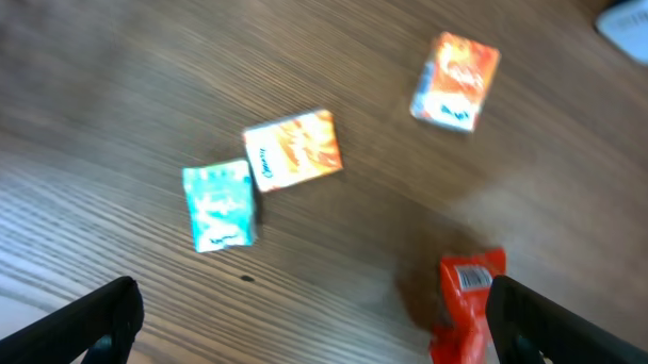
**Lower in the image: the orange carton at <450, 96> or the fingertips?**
In the image, the fingertips appear lower than the orange carton at <450, 96>.

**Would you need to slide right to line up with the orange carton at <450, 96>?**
Yes

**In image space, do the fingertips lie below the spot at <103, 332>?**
No.

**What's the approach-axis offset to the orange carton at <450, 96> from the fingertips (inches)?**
The approach-axis offset between the TCP and the orange carton at <450, 96> is 9.0 inches.

